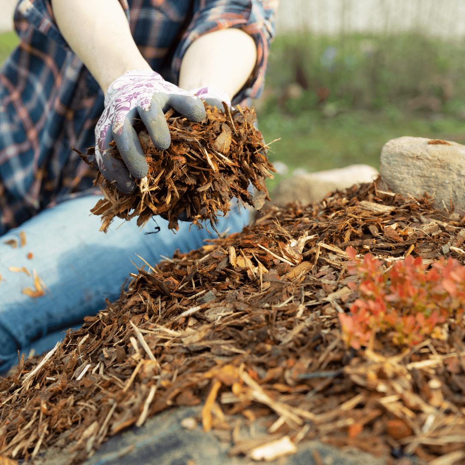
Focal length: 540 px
> Verify: width of the gardening glove near x=132, y=108 > 0.06 m?
Yep
> Give me the depth of the gardening glove near x=132, y=108.
About 0.579 m
